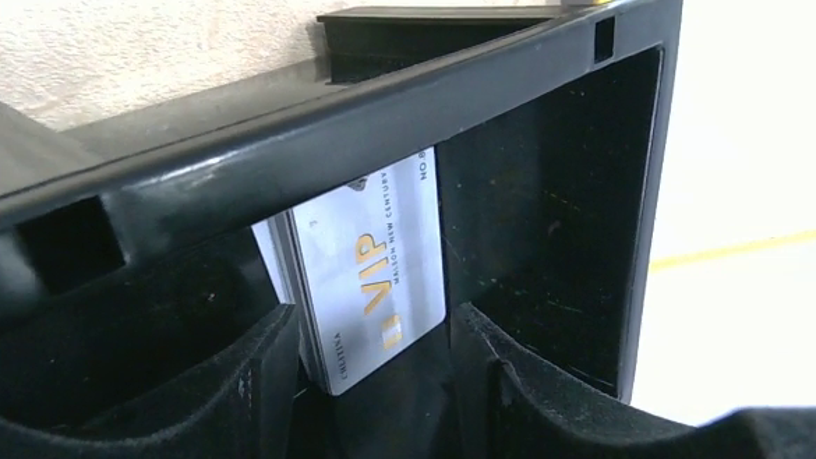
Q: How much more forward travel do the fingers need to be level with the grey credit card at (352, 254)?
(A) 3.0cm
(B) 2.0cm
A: B
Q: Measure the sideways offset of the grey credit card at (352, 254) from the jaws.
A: left: 0.7cm
